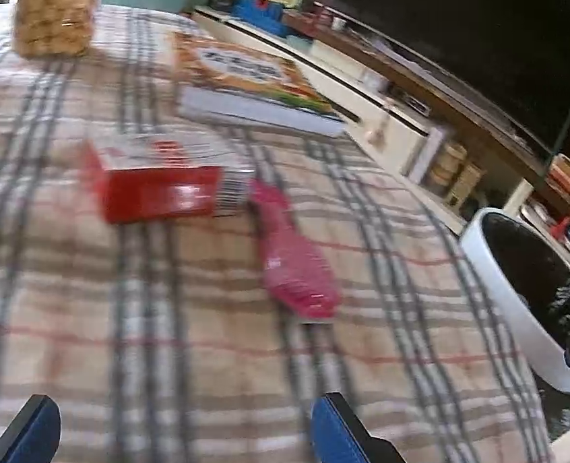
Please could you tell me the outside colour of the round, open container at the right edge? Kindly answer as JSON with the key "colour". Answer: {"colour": "white"}
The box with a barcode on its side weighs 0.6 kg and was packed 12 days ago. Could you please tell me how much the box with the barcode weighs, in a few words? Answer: 0.6 kg
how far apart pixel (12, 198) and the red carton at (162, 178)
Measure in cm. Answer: 8.1cm
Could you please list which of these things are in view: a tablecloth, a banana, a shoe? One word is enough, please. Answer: Tablecloth
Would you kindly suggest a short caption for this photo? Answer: Small items on a checked cloth
